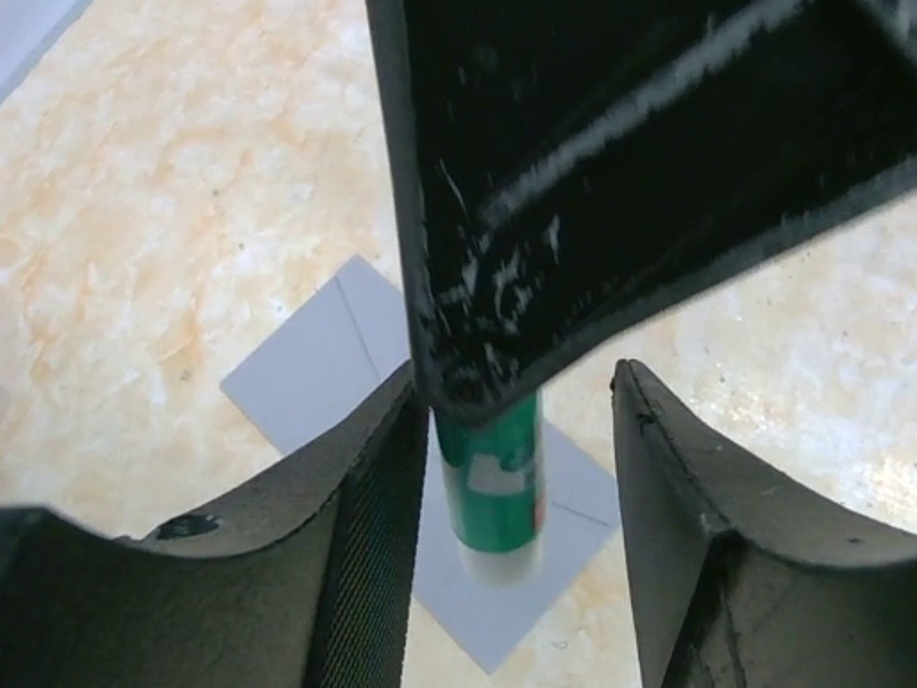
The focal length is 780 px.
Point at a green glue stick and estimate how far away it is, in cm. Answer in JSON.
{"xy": [490, 451], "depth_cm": 12.5}
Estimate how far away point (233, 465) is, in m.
0.43
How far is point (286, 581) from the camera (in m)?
0.06
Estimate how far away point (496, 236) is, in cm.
9.6
